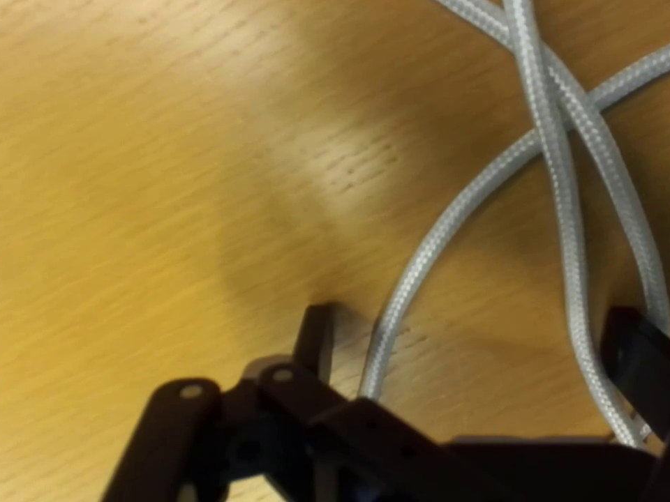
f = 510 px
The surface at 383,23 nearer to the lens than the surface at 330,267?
yes
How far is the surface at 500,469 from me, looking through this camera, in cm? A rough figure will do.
9
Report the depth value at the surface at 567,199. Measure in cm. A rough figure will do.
14
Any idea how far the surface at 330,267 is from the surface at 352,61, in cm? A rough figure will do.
6
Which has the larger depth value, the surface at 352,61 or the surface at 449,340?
surface at 449,340
